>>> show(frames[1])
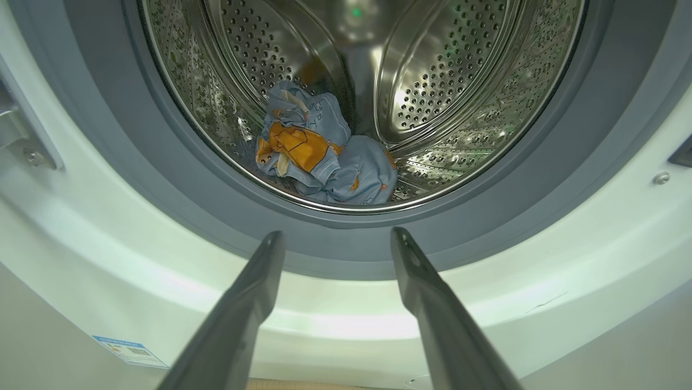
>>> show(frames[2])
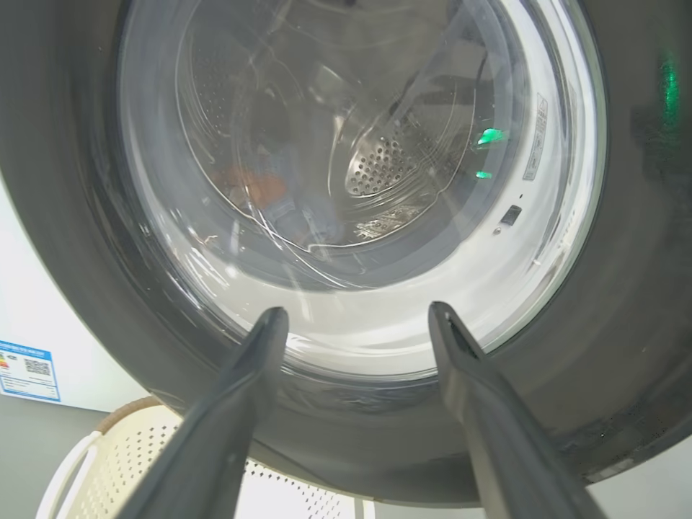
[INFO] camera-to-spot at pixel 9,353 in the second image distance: 0.416 m
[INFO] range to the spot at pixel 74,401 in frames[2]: 0.477 m
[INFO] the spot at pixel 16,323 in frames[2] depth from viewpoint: 0.386 m
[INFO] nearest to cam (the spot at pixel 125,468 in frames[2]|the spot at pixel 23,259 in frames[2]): the spot at pixel 23,259 in frames[2]
